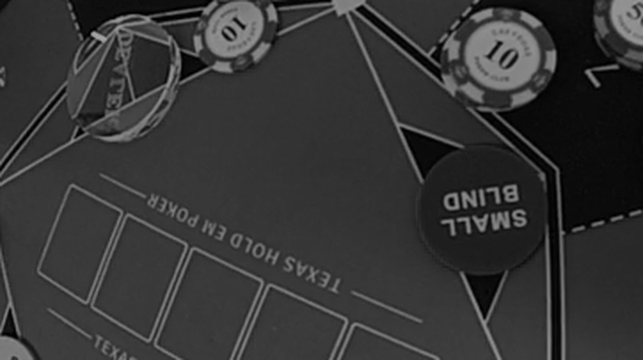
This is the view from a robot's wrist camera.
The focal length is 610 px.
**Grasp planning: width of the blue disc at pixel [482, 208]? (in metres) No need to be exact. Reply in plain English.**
Close to 0.05m.

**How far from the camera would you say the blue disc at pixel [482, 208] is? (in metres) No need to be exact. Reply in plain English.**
The depth is 0.22m.

